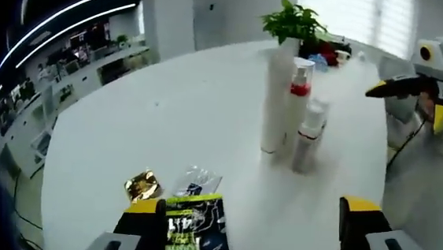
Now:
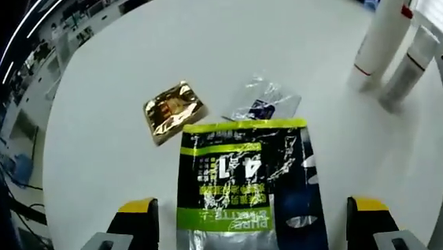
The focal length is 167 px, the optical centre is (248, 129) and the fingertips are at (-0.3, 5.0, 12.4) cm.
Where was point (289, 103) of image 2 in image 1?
[212, 184]
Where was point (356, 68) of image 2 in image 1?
[262, 149]
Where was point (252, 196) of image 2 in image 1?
[186, 238]
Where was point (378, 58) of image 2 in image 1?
[275, 138]
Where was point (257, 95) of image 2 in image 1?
[192, 179]
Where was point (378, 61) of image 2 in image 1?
[278, 140]
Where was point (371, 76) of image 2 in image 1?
[274, 153]
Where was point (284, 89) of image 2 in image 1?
[209, 174]
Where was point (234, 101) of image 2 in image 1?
[178, 184]
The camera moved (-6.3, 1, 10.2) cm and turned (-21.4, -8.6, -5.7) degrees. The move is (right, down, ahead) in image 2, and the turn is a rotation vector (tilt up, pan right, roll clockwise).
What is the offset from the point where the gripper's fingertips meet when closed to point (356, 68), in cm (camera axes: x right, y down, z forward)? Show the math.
Same point in image 1: (262, 149)
Lens distortion: too large to triangulate
Estimated depth ≈ 15.6 cm
Right of the camera ≈ 12.8 cm
Down from the camera ≈ -7.1 cm
Offset = (right, down, depth) − fingertips = (12.8, -7.1, 15.6) − (-0.3, 5.0, 12.4) = (13.1, -12.1, 3.2) cm
Is that point where the fingertips would close? no
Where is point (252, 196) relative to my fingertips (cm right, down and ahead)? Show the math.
Same point in image 1: (186, 238)
Lens distortion: too large to triangulate
Estimated depth ≈ 12.0 cm
Right of the camera ≈ 0.3 cm
Down from the camera ≈ 5.1 cm
Offset = (right, down, depth) − fingertips = (0.3, 5.1, 12.0) − (-0.3, 5.0, 12.4) = (0.6, 0.1, -0.4) cm
Is that point where the fingertips would close? yes
